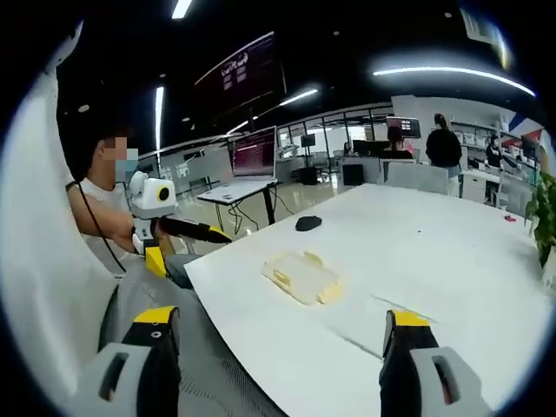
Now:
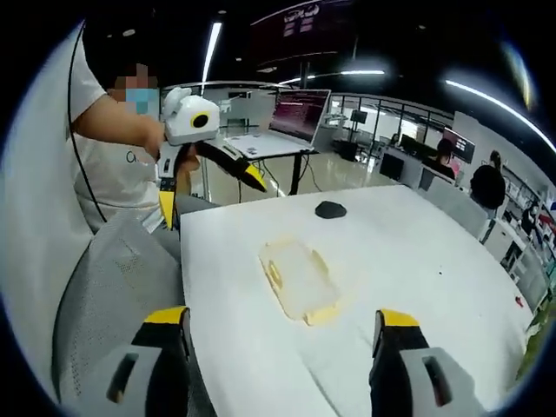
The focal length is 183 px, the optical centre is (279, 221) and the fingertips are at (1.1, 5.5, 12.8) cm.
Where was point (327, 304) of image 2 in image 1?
[329, 284]
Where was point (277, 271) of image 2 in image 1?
[283, 274]
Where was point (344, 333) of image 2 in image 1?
[354, 298]
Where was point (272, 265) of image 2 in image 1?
[277, 272]
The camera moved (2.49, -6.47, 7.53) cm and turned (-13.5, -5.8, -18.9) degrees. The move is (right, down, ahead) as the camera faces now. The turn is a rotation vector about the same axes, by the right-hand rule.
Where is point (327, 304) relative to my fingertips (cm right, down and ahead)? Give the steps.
Match in image 1: (329, 284)
Lens distortion: small
Corrected for the turn = (329, 284) rotated by (13.5, 5.8, 18.9) degrees = (330, 255)
Parallax in y = 255 - 304 = -49 px
Pixels from centre = 255 - 221 = 34 px
Depth = (focal length · move down - pixels from centre · move ahead) / parallax = (183 · (-6.47) - 34 · 7.53) / (-49) = (-1184.01 - 256.02) / (-49) = -1440.03 / (-49) = 29.4 cm
Right of the camera ≈ 8.5 cm
Down from the camera ≈ 14.7 cm
From the fingertips = (right, down, depth) - fingertips = (8.5, 14.7, 29.4) - (1.1, 5.5, 12.8) = (7.4, 9.2, 16.6) cm
Would closing now pinch that exact spot? no
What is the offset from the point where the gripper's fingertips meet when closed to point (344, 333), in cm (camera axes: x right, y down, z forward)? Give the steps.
Match in image 1: (354, 298)
Lens distortion: too large to triangulate
Depth ≈ 24.6 cm
Right of the camera ≈ 10.6 cm
Down from the camera ≈ 18.2 cm
From the fingertips = (right, down, depth) - fingertips = (10.6, 18.2, 24.6) - (1.1, 5.5, 12.8) = (9.5, 12.7, 11.8) cm
Would closing now pinch that exact spot? no
